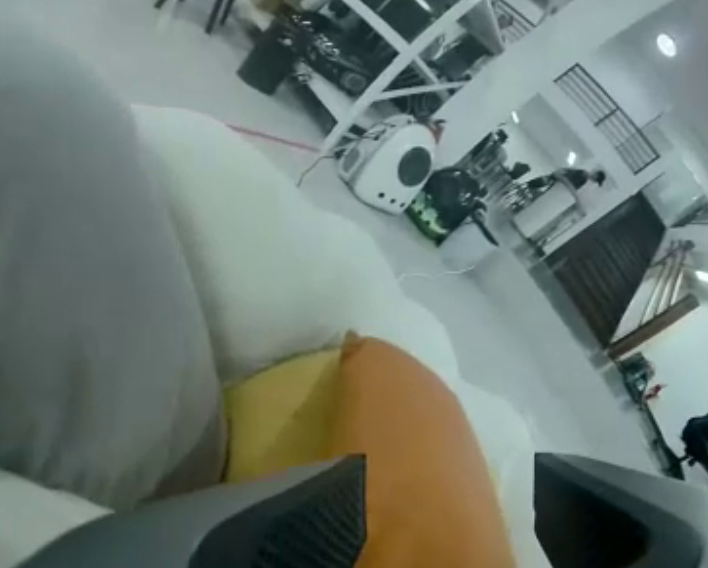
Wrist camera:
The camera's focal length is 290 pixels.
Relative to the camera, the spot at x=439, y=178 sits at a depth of 1442 mm.
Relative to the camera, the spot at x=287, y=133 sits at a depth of 1270 mm.
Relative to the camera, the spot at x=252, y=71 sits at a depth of 1291 mm.
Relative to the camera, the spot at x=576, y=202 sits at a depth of 2483 mm.
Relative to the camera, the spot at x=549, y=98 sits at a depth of 5256 mm.
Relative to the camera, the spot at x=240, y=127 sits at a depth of 1058 mm.
